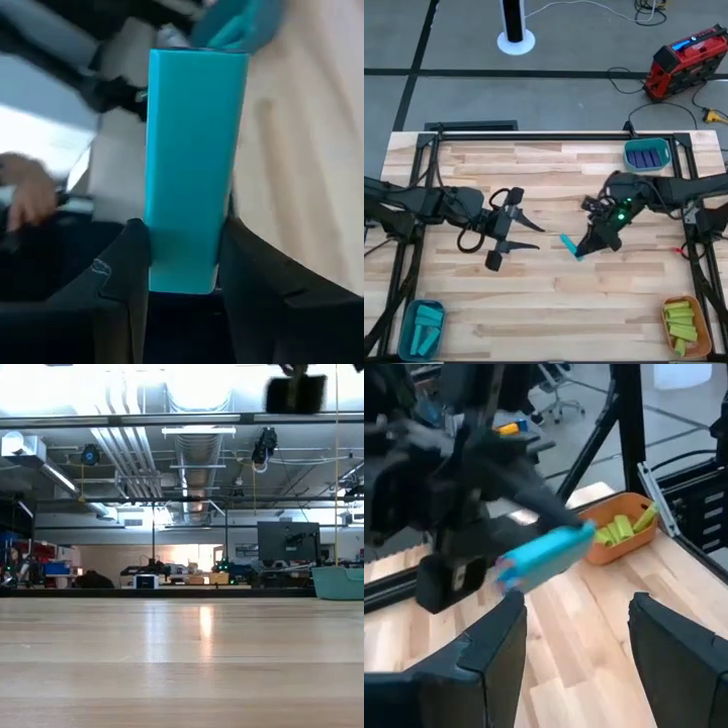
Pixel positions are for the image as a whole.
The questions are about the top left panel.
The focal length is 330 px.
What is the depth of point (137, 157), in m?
3.132
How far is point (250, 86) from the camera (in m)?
0.506
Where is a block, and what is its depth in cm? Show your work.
Pixel: (191, 161)
Endpoints: (145, 169), (231, 173)
Size in the image = √((231 − 145)² + (173 − 169)²) = 86 px
Real size ≈ 2.4 cm
Depth = focal length × real size / size in the image = 330 × 2.4 / 86 = 9.2 cm
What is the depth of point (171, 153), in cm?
9.0
